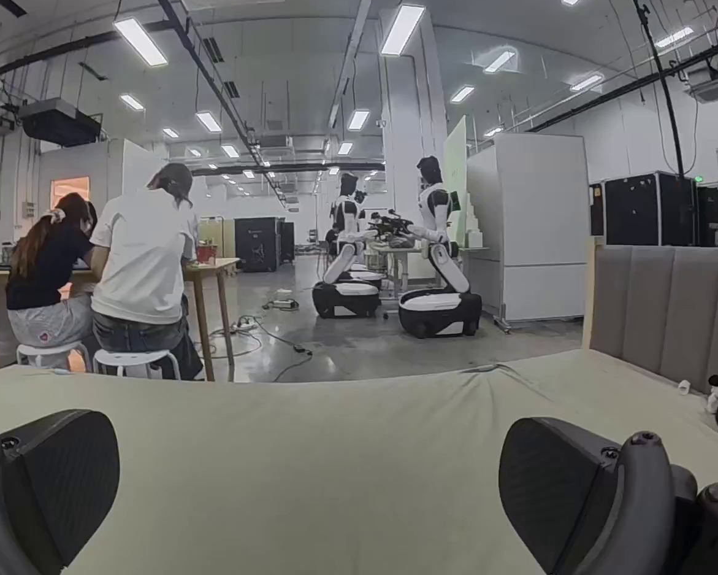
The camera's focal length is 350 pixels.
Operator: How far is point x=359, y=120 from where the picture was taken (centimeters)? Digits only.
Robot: 640
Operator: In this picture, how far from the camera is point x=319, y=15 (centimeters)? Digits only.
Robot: 473
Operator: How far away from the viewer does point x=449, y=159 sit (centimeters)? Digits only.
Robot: 380
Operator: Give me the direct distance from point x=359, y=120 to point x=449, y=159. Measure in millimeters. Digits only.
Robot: 3340
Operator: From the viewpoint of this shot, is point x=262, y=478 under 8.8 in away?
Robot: No
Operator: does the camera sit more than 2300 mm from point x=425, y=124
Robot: Yes
